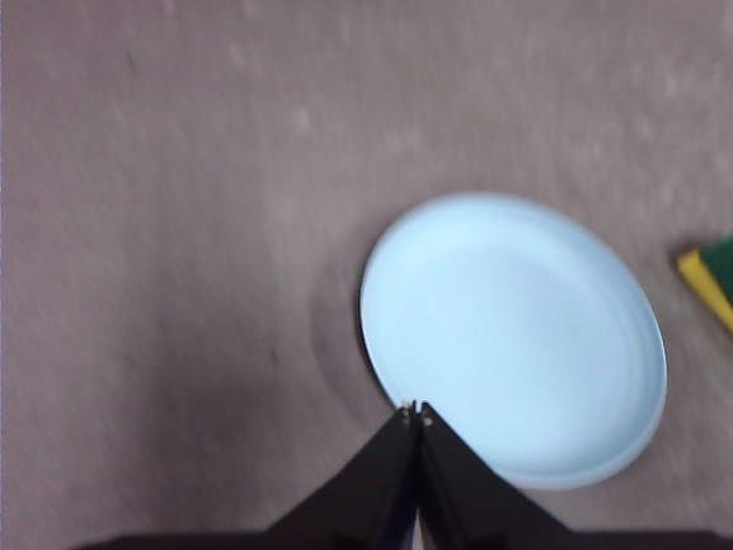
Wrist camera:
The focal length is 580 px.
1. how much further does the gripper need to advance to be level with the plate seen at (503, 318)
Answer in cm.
~24.3 centimetres
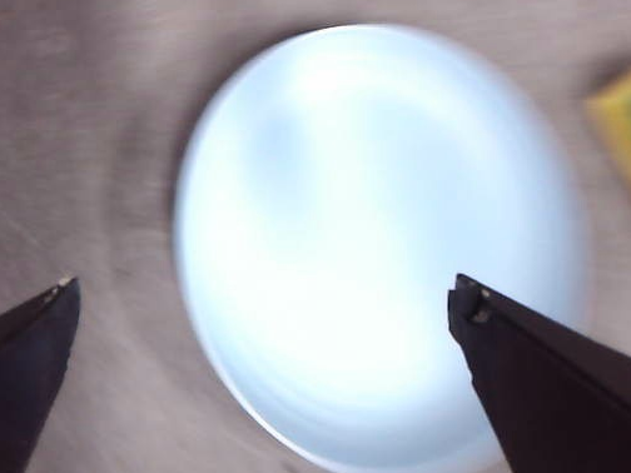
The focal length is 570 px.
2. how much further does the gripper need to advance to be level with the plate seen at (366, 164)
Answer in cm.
~16.1 centimetres
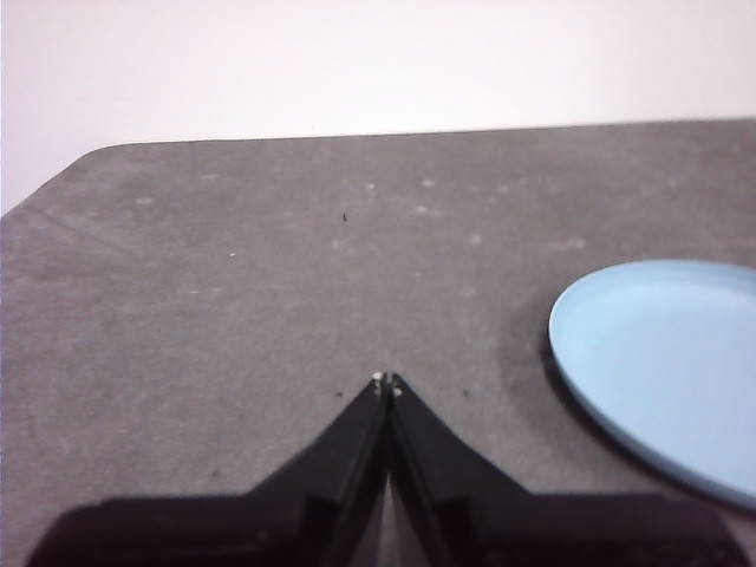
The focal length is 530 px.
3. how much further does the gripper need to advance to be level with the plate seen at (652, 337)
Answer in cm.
~19.3 centimetres
